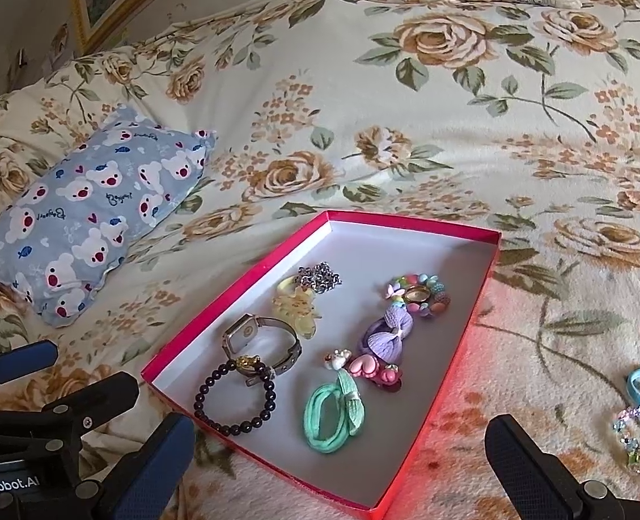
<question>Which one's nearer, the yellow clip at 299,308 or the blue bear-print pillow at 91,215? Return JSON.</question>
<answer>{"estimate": "yellow clip"}</answer>
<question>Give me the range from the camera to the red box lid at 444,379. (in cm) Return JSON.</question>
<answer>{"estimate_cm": 18.3}</answer>
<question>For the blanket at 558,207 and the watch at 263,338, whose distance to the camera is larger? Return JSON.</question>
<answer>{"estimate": "blanket"}</answer>
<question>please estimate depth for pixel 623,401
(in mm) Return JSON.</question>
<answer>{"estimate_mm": 146}</answer>
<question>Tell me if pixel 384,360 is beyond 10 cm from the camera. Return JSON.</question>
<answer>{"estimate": true}</answer>
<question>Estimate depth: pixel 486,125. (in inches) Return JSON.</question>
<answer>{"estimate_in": 20.0}</answer>
